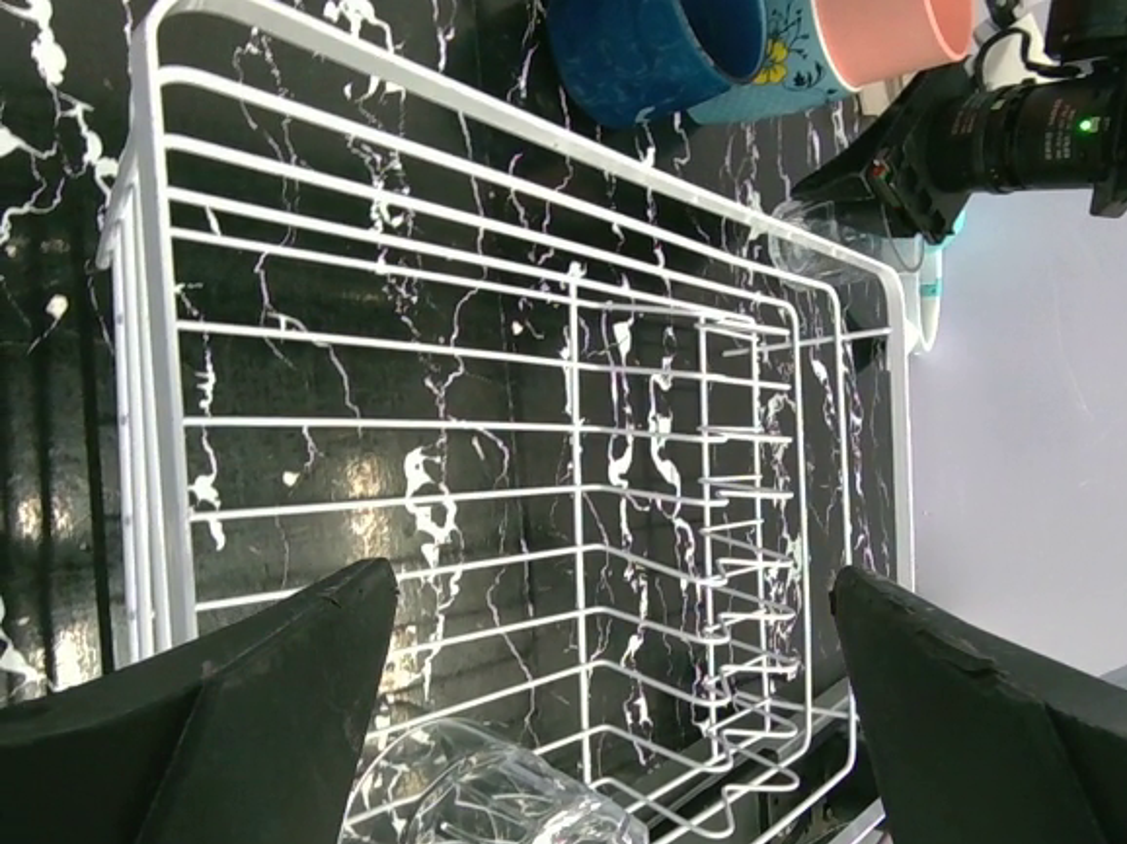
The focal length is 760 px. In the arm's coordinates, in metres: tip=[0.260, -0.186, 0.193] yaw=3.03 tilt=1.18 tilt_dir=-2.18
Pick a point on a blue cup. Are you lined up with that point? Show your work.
Blue cup: pixel (638, 59)
Going straight down, the gripper lands at: (227, 553)
Error right in the image ≈ 0.155 m
Error up in the image ≈ 0.240 m
Image right, in the arm's axes = (cos(yaw), sin(yaw)) = (cos(3.03), sin(3.03)) = (-0.994, 0.111)
Image up, in the arm's axes = (-sin(yaw), cos(yaw)) = (-0.111, -0.994)
Move = error right * image right + error up * image up = 0.155 * (-0.994, 0.111) + 0.240 * (-0.111, -0.994) = (-0.181, -0.221) m
Target = tip + move = (0.260, -0.186) + (-0.181, -0.221) = (0.079, -0.407) m
Length of the move = sqrt((-0.181)^2 + (-0.221)^2) = 0.286 m
Lined up (within 0.02 m)? 0.286 >= 0.02, so no
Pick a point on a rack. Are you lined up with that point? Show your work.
Rack: pixel (570, 375)
Going straight down, the gripper lands at: (227, 553)
Error right in the image ≈ 0.168 m
Error up in the image ≈ 0.093 m
Image right, in the arm's axes = (cos(yaw), sin(yaw)) = (cos(3.03), sin(3.03)) = (-0.994, 0.111)
Image up, in the arm's axes = (-sin(yaw), cos(yaw)) = (-0.111, -0.994)
Move = error right * image right + error up * image up = 0.168 * (-0.994, 0.111) + 0.093 * (-0.111, -0.994) = (-0.177, -0.074) m
Target = tip + move = (0.260, -0.186) + (-0.177, -0.074) = (0.083, -0.260) m
Length of the move = sqrt((-0.177)^2 + (-0.074)^2) = 0.192 m
Lined up (within 0.02 m)? 0.192 >= 0.02, so no
